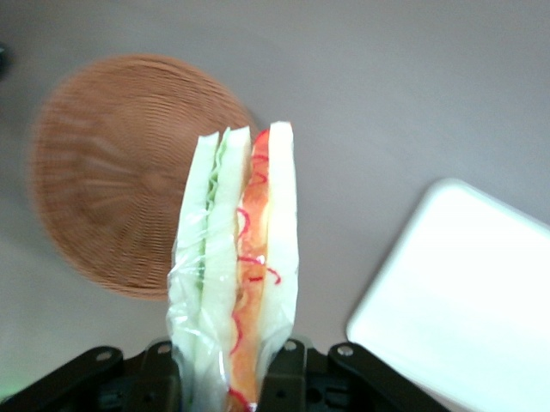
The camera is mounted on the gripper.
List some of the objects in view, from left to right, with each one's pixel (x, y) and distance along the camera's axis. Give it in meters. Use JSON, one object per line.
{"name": "brown wicker basket", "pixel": [114, 142], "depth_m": 0.430}
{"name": "white tray", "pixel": [459, 306], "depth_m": 0.447}

